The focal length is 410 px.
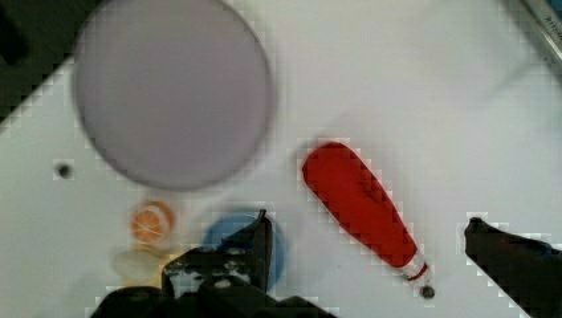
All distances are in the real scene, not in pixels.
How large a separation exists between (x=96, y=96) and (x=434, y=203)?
412 millimetres

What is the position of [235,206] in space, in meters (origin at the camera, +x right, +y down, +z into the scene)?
(-0.063, 0.062, 0.493)

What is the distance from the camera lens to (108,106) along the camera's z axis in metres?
0.447

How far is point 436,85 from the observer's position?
51.4 centimetres

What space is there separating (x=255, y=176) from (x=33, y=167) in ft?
0.837

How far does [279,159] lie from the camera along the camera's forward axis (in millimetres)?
495

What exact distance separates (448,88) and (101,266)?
0.472 metres

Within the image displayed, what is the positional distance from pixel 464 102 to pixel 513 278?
420mm

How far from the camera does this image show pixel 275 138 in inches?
19.42

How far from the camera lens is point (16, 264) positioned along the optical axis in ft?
1.546

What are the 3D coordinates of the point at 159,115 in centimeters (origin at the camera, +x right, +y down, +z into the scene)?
(-14.1, -4.3, 45.2)

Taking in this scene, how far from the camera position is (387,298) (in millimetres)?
499

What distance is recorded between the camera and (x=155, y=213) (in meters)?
0.481

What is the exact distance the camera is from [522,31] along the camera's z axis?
510mm

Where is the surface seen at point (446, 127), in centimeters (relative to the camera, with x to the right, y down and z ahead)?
(19.9, -3.4, 51.3)

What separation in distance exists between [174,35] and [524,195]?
45.8cm

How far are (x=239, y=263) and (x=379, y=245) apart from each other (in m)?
0.369

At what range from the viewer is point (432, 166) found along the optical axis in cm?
51.0
